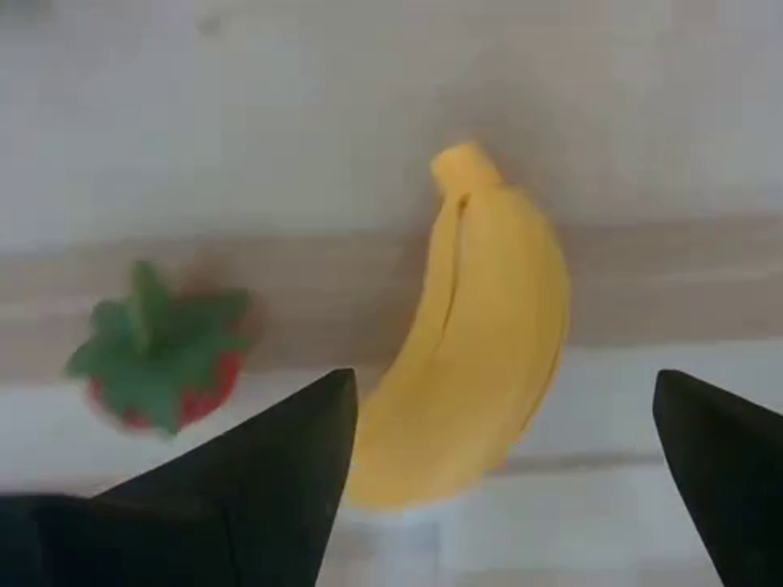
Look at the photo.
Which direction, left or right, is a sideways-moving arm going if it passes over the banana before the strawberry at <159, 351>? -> left
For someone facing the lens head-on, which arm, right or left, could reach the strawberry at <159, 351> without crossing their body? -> right
